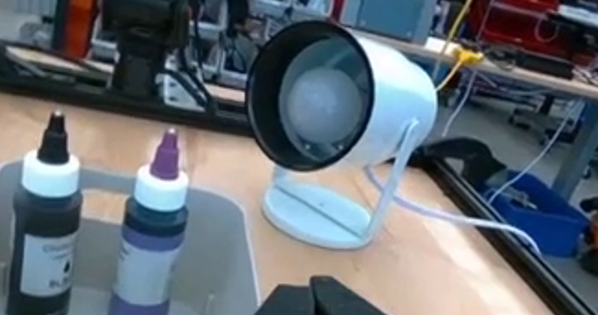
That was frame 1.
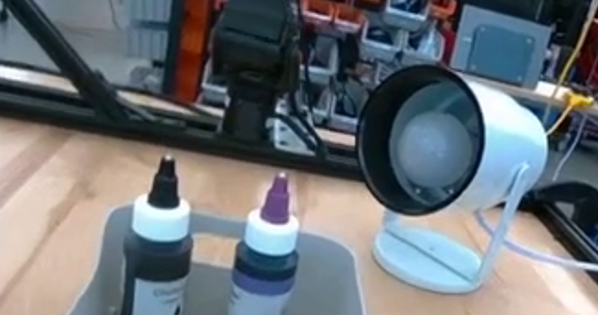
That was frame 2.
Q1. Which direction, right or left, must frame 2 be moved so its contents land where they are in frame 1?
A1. left

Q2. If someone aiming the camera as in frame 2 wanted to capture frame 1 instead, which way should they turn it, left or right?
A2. right

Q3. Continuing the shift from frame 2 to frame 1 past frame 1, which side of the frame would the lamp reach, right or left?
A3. left

